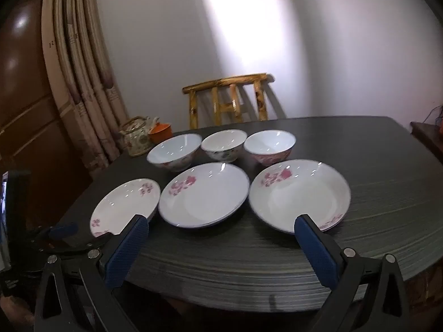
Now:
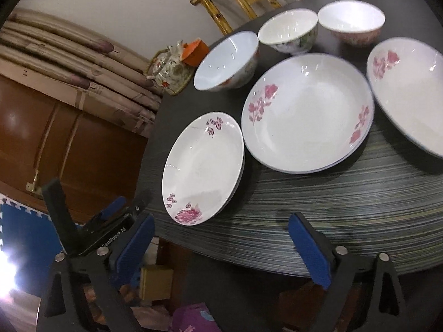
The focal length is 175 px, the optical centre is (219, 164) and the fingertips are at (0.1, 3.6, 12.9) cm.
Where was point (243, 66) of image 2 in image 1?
[180, 158]
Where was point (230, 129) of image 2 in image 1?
[155, 195]
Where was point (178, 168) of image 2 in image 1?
[111, 204]
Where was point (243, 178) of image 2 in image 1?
[150, 224]
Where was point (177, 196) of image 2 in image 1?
[101, 222]
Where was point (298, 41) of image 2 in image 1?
[222, 153]
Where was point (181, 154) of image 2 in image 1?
[116, 197]
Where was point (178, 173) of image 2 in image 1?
[110, 207]
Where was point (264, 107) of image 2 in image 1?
[182, 188]
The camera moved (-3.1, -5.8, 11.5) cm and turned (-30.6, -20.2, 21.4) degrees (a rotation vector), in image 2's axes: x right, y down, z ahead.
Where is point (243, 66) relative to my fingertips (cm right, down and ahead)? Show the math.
Same point in image 1: (180, 158)
Lens distortion: too large to triangulate
Depth ≈ 22.2 cm
Right of the camera ≈ 3.4 cm
Down from the camera ≈ -14.3 cm
Offset = (right, down, depth) - fingertips = (3.4, -14.3, 22.2) - (0.1, 3.6, 12.9) = (3.3, -17.9, 9.3) cm
Is that point where the fingertips would close? no
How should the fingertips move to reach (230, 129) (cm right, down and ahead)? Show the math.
Same point in image 1: (155, 195)
Lens distortion: too large to triangulate
Depth ≈ 25.9 cm
Right of the camera = (x - centre x) · depth / focal length = (230 - 219) · 25.9 / 175 = 1.6 cm
Down from the camera = (y - centre y) · depth / focal length = (129 - 164) · 25.9 / 175 = -5.2 cm
Offset = (right, down, depth) - fingertips = (1.6, -5.2, 25.9) - (0.1, 3.6, 12.9) = (1.5, -8.8, 13.0) cm
Is that point where the fingertips would close? no
